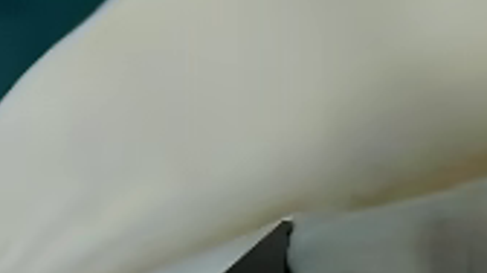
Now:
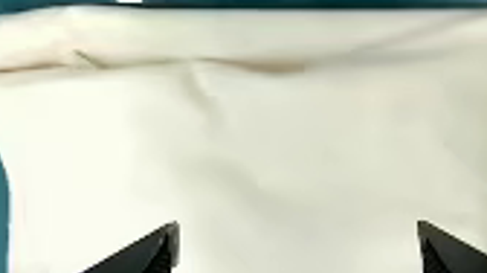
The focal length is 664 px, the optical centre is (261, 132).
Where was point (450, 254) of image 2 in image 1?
on the gripper
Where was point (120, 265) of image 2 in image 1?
on the gripper
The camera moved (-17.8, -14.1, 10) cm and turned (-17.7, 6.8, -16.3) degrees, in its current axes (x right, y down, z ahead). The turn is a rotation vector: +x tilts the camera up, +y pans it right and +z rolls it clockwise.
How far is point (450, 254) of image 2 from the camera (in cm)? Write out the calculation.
In image 1: it moves with the camera, so can't triangulate
Depth ≈ 14.2 cm
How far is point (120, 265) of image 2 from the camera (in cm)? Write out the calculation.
In image 1: it moves with the camera, so can't triangulate
Depth ≈ 13.9 cm
